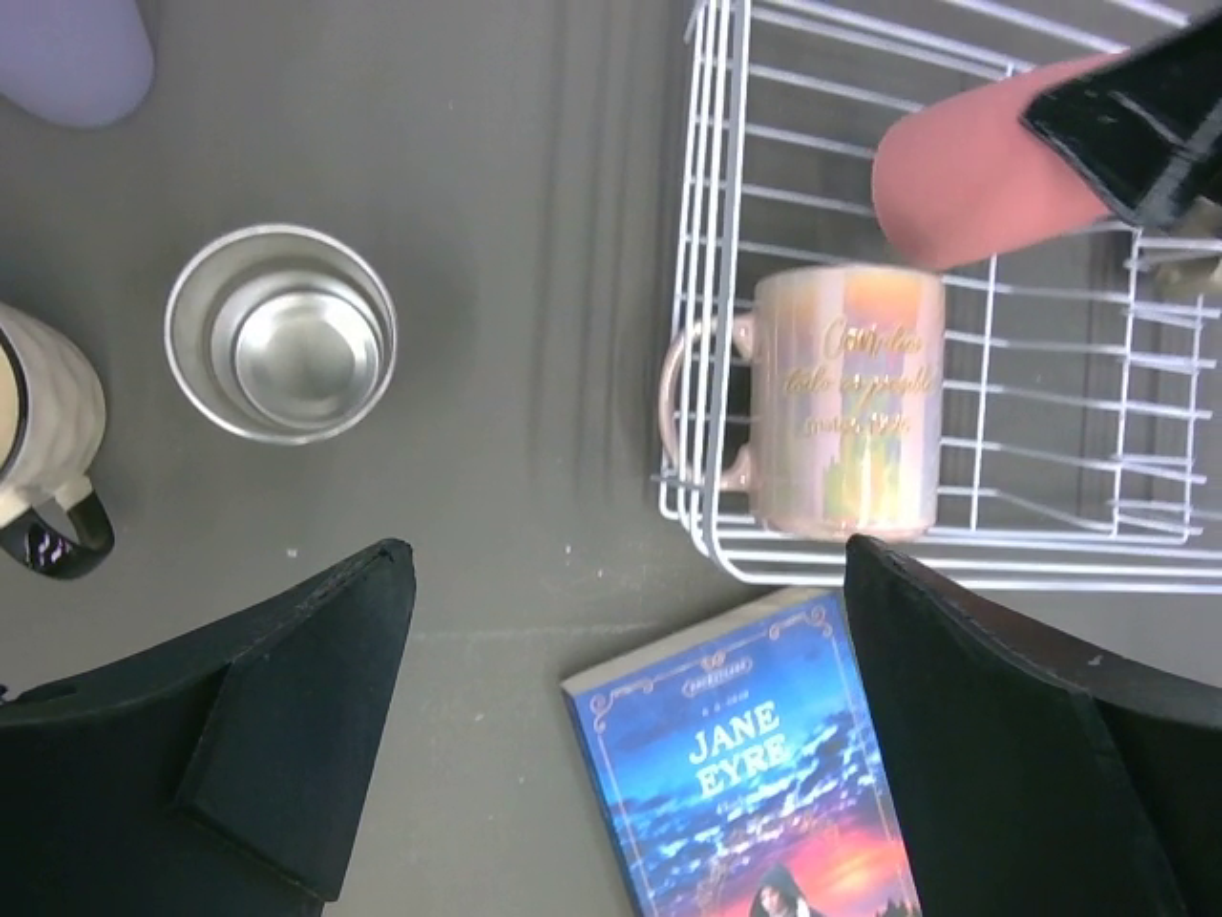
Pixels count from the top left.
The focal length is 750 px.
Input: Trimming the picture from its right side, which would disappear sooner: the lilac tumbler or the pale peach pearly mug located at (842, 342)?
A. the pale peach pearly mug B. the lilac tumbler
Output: A.
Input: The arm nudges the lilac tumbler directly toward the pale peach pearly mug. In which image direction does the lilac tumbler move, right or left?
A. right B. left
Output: A.
